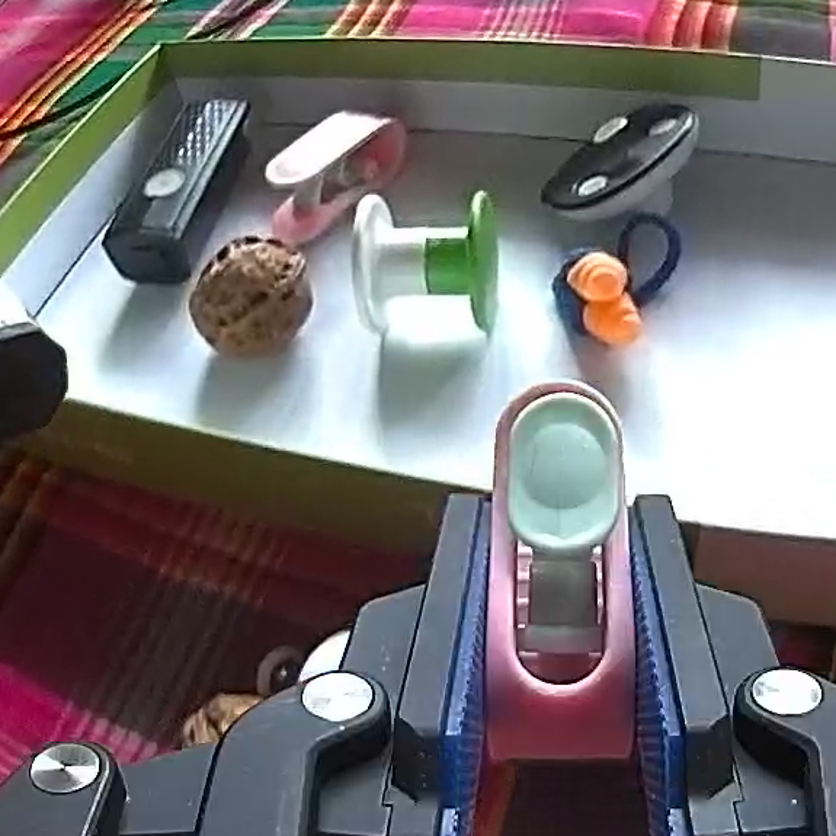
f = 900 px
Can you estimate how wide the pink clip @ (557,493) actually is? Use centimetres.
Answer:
Probably around 1.7 centimetres.
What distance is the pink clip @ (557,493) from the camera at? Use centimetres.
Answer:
Maybe 11.1 centimetres.
